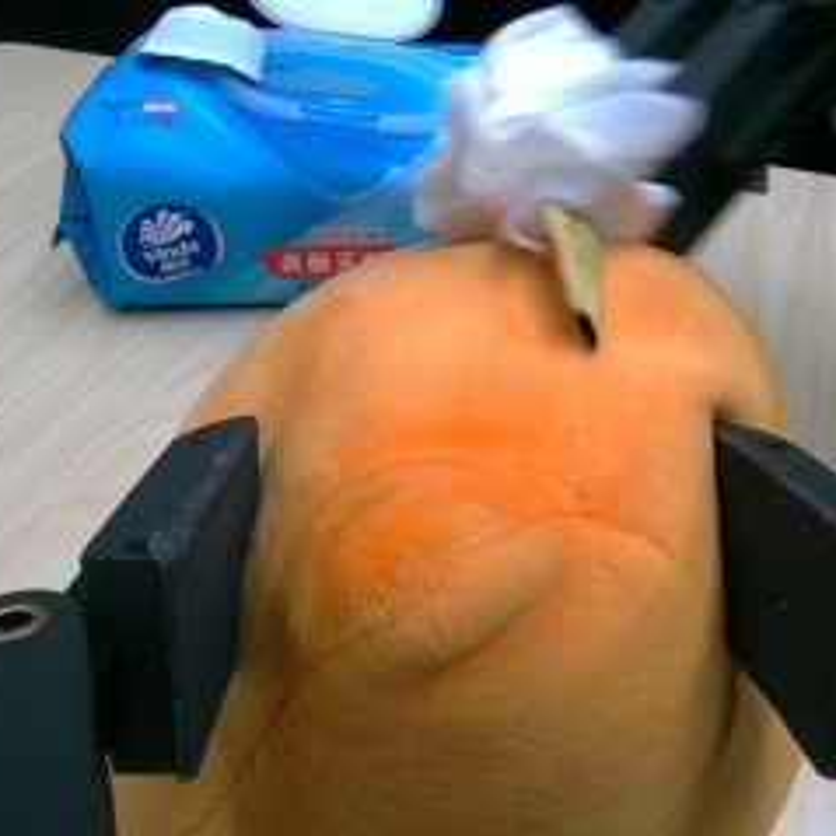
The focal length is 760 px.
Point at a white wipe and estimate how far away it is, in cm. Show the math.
Pixel: (564, 127)
Endpoints: (446, 105), (659, 164)
Size in the image = sqrt((659 - 446)^2 + (164 - 105)^2) = 221 px
Physical size ≈ 3.0 cm
Depth = focal length * physical size / size in the image = 760 * 3.0 / 221 = 10.3 cm
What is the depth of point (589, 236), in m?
0.102
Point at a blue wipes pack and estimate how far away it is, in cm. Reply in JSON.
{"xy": [246, 145], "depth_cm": 25.6}
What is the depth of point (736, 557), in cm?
8.6
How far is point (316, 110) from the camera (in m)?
0.268
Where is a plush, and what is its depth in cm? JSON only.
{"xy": [487, 690], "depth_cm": 7.4}
